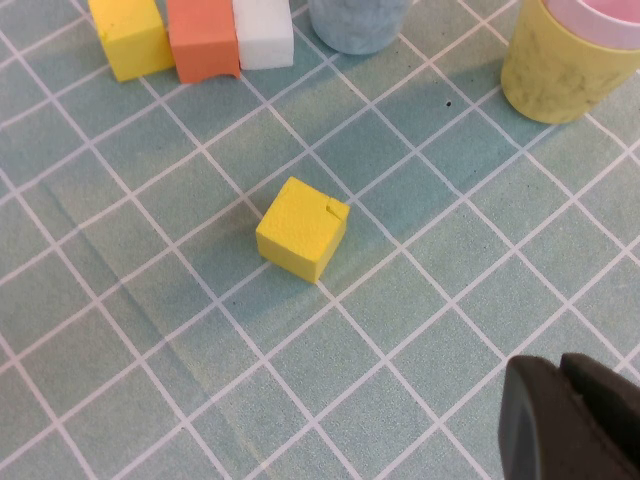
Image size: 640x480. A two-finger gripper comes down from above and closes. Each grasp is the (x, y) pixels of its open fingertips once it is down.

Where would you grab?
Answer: [[257, 216], [350, 266]]

